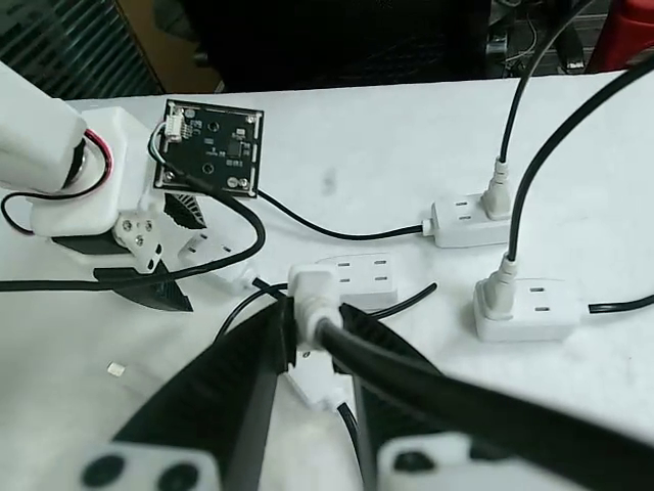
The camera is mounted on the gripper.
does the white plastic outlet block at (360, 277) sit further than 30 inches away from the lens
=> no
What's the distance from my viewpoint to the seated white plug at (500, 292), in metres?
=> ~0.228 metres
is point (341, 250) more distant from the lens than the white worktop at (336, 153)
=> no
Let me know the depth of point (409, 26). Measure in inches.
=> ~21.2 inches
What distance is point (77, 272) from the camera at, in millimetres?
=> ~343 millimetres
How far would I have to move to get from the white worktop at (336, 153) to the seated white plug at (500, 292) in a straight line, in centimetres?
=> ~18.6 centimetres
